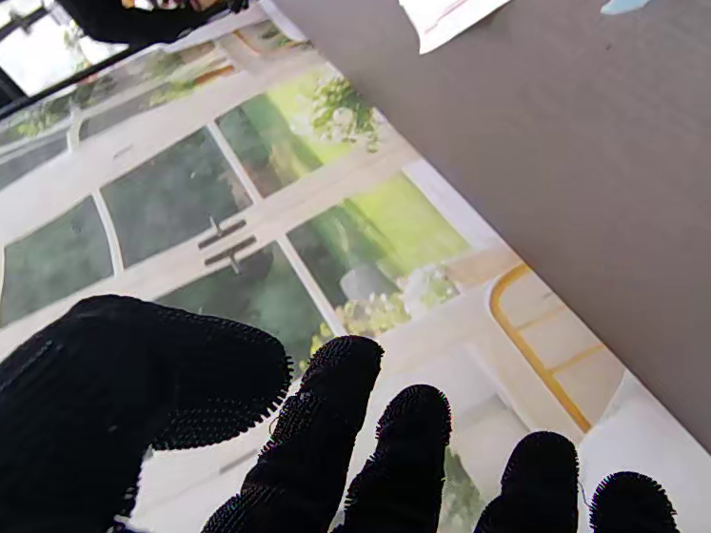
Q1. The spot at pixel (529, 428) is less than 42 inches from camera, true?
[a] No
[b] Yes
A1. [b] Yes

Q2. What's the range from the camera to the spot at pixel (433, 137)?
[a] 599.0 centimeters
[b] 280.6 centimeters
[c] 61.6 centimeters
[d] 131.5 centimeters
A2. [c] 61.6 centimeters

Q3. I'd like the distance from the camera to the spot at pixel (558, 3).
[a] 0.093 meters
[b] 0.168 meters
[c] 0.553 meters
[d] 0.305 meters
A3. [d] 0.305 meters

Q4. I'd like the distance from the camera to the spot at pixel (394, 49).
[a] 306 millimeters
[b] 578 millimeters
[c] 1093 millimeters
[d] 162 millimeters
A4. [b] 578 millimeters

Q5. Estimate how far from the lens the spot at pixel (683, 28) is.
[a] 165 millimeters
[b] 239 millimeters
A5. [b] 239 millimeters

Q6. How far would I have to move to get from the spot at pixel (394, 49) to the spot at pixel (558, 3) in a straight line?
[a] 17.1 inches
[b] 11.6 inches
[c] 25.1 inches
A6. [b] 11.6 inches

